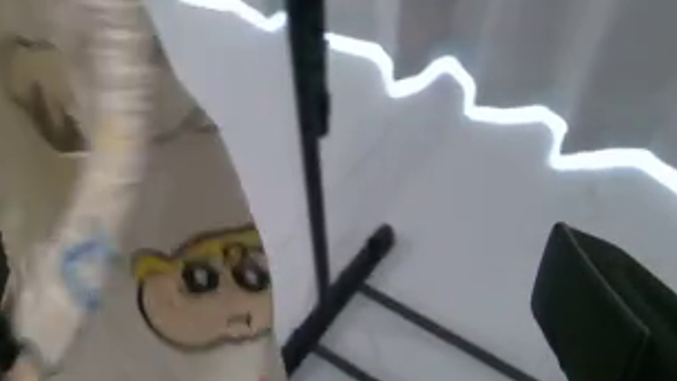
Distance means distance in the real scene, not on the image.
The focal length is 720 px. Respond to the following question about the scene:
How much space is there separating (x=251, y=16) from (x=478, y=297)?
0.80m

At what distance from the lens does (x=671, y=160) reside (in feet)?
4.29

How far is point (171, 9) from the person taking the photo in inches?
64.21

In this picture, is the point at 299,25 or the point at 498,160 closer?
the point at 299,25

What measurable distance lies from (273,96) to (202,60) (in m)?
0.20

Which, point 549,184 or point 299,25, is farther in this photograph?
point 549,184

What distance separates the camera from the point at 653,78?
124.8 centimetres

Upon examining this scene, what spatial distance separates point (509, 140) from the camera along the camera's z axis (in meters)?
1.36

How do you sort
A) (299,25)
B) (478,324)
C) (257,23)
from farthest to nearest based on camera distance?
(257,23) > (478,324) > (299,25)

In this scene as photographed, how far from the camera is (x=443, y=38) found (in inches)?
56.46

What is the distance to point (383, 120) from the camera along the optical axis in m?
1.41

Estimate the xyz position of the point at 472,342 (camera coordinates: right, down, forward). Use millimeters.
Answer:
(210, 244, 1165)

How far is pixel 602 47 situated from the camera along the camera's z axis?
125.2 centimetres

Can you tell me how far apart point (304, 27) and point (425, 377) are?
0.61m

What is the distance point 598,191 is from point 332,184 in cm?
45.0

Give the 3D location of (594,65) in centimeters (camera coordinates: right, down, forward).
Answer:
(41.2, -20.2, 127.7)

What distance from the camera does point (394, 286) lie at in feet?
4.01

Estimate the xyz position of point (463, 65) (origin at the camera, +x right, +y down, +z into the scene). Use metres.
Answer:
(0.230, -0.235, 1.443)

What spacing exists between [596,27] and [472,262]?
418 mm

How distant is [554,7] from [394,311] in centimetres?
55.9

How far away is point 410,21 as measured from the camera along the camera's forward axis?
4.694 ft

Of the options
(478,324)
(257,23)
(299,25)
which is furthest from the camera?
(257,23)
